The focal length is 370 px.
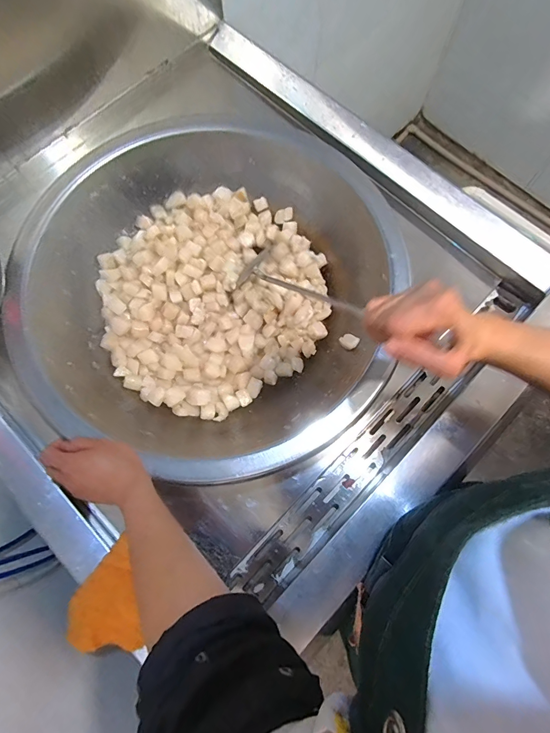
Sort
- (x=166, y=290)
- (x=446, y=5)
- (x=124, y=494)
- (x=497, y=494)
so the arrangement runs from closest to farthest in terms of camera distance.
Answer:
(x=497, y=494)
(x=124, y=494)
(x=166, y=290)
(x=446, y=5)

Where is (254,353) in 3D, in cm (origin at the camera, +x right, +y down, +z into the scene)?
(-3.5, -2.0, 66.7)

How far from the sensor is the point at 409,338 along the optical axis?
324 millimetres

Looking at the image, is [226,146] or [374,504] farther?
[226,146]

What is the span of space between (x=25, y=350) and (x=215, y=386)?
0.280 m

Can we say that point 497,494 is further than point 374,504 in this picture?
No

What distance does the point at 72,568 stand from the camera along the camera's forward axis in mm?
461

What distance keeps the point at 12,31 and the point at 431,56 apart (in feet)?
5.405

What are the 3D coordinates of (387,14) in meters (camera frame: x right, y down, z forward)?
(0.419, -1.305, 1.467)

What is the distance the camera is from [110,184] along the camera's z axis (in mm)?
649

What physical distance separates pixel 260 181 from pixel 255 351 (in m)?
0.302

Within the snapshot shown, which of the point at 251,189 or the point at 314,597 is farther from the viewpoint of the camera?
the point at 251,189

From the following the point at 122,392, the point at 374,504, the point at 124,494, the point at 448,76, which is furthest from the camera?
the point at 448,76

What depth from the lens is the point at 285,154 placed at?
2.096 ft

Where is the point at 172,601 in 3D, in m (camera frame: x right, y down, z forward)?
(-0.083, 0.191, 0.295)

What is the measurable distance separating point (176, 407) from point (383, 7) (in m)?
1.711

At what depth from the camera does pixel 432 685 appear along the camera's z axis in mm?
174

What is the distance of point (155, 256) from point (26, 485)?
41.4cm

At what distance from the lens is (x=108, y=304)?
65.3 cm

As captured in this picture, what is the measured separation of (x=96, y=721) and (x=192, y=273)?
61.2 centimetres

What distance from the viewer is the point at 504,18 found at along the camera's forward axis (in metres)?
1.321

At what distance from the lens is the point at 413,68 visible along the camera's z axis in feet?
5.531

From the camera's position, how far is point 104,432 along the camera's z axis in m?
0.506
